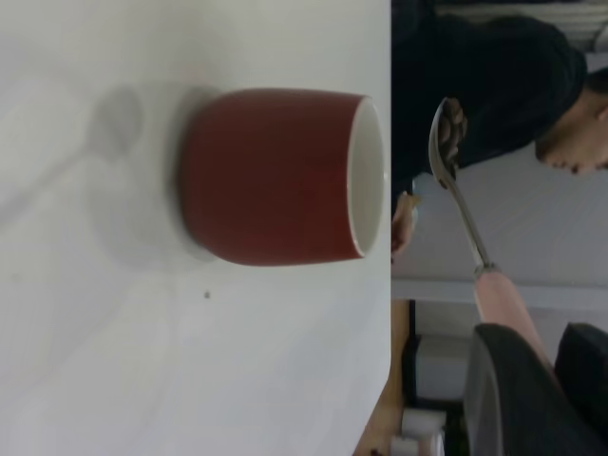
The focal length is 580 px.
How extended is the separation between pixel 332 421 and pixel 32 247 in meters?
0.421

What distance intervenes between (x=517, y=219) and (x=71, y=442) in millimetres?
1374

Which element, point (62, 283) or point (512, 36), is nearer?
point (62, 283)

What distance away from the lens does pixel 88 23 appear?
0.230 m

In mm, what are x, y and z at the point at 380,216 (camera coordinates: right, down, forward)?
(40, -11, 329)

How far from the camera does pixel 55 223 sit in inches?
8.49

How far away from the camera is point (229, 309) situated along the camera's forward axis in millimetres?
349

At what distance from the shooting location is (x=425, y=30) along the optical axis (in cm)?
105.8

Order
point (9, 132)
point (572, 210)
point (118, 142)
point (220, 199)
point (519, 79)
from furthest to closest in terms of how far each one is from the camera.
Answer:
point (572, 210), point (519, 79), point (220, 199), point (118, 142), point (9, 132)

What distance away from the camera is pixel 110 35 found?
0.796 ft

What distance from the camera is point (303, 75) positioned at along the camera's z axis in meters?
0.463

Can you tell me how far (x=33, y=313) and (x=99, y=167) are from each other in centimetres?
6.4

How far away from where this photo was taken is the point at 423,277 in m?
1.627

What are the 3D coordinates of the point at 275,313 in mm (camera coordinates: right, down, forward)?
(-25, 56, 417)

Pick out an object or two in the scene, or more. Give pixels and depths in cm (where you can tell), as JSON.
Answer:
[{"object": "red cup", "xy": [276, 175], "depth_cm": 26.3}, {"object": "loaded spoon", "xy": [439, 156]}]

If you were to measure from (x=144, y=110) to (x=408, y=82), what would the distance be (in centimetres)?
85.8

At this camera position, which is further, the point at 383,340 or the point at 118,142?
the point at 383,340

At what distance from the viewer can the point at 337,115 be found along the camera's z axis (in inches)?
10.53
